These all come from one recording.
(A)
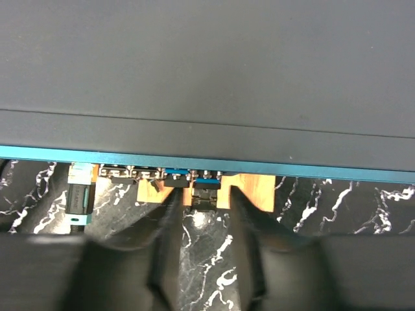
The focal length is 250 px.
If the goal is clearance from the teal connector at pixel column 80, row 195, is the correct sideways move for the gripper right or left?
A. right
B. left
A.
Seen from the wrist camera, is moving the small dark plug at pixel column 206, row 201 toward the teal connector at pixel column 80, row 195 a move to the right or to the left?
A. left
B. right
A.
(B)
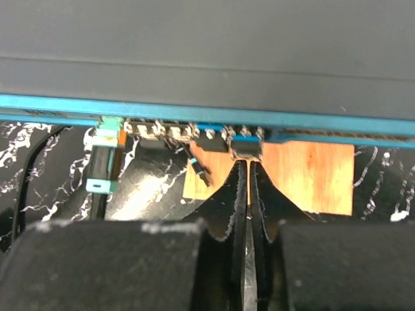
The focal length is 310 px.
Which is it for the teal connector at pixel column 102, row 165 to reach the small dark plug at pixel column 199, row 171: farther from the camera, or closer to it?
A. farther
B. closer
A.
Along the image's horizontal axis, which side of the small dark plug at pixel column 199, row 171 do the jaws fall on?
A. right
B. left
A.
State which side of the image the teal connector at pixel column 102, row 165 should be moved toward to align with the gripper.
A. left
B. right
B.
